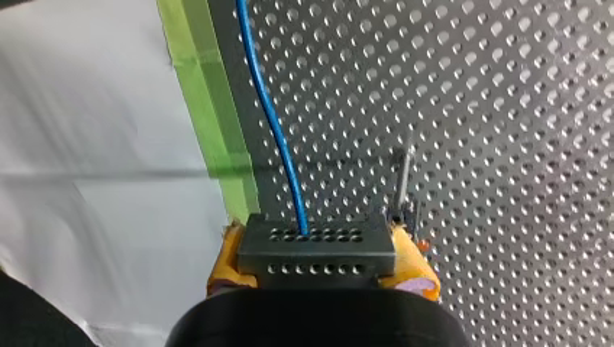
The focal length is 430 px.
distance from camera to the connector at column 316, row 250 (centimetres): 11.9
distance from camera to point column 352, row 185 (centimetres): 42.4
distance from camera to point column 107, row 314 (centimetres): 62.5
distance from camera to point column 217, row 46 (centimetres): 39.9
distance from camera to point column 498, row 136 (centimetres): 37.2
